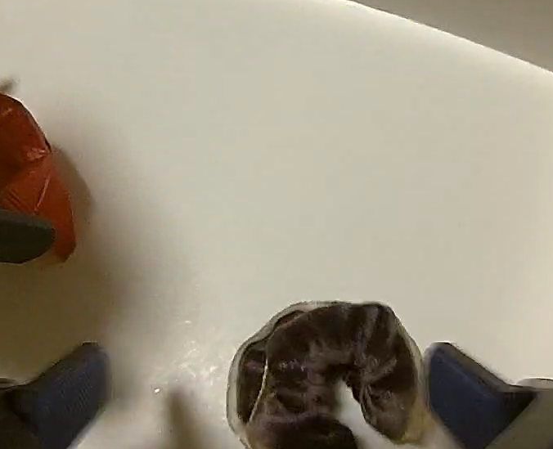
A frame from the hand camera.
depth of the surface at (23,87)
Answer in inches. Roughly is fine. 10
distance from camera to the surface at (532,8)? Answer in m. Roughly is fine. 0.20
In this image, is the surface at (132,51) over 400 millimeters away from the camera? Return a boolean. False
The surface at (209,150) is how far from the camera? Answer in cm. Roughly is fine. 23
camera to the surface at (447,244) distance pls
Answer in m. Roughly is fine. 0.21
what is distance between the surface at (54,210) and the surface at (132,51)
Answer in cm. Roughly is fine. 8
